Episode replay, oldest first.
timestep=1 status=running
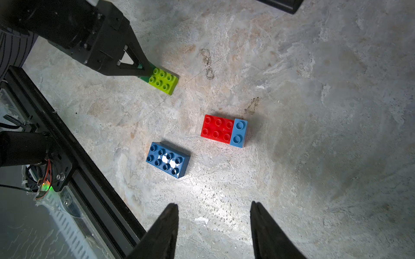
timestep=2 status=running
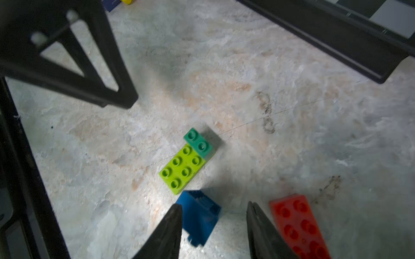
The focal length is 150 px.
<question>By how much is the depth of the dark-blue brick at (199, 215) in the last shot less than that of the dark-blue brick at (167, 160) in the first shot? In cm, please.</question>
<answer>10.4</answer>
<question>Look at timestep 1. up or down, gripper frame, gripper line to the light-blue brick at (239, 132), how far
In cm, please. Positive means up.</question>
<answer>0.5</answer>
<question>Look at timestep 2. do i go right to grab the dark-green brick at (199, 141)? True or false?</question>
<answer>false</answer>
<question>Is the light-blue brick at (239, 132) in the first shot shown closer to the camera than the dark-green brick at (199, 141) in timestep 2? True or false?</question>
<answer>false</answer>
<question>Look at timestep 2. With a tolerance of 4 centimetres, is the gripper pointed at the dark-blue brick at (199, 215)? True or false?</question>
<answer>true</answer>
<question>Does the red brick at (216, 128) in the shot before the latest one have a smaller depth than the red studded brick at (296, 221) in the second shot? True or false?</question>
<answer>false</answer>
